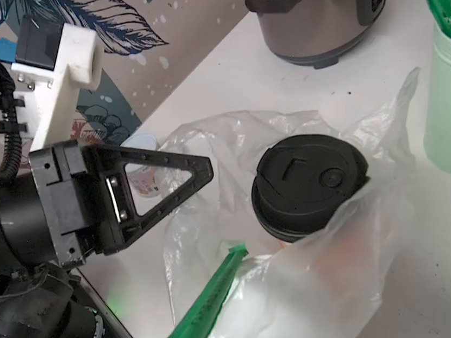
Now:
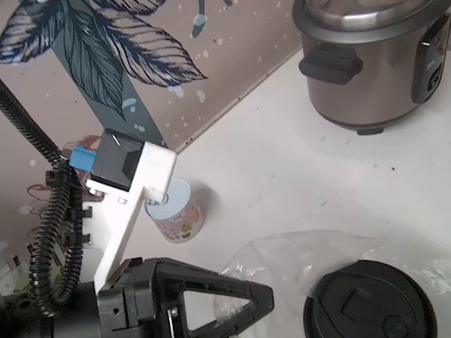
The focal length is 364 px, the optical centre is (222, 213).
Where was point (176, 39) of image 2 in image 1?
[130, 5]
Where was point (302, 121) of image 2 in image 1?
[261, 67]
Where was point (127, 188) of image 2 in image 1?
[52, 68]
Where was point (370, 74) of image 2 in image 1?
[314, 0]
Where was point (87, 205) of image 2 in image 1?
[18, 94]
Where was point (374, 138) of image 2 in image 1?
[330, 69]
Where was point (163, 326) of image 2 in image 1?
[104, 194]
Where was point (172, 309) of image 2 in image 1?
[111, 178]
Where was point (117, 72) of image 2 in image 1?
hidden
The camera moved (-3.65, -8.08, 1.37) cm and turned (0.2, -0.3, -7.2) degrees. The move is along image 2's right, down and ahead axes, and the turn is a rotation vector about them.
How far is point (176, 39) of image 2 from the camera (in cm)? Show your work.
Match in image 1: (130, 5)
Lens distortion: small, but non-square pixels can throw off triangulation
Estimated depth ≈ 66.0 cm
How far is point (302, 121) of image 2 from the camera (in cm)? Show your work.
Match in image 1: (261, 67)
Lens distortion: small, but non-square pixels can throw off triangulation
Estimated depth ≈ 63.9 cm
